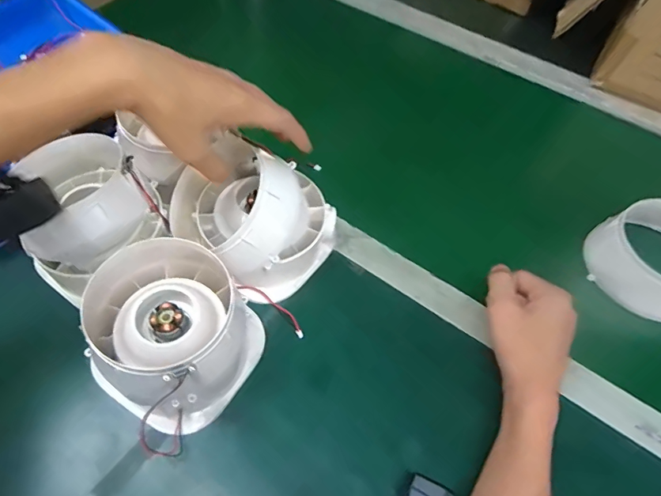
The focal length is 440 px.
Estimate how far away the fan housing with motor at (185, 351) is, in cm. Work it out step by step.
Edges: (92, 275), (239, 390)
Real size ~ 15.9 cm
Apparent size = sqrt((239 - 92)**2 + (390 - 275)**2) = 187 px
Distance from the camera = focal length * real size / apparent size = 440 * 15.9 / 187 = 37.4 cm
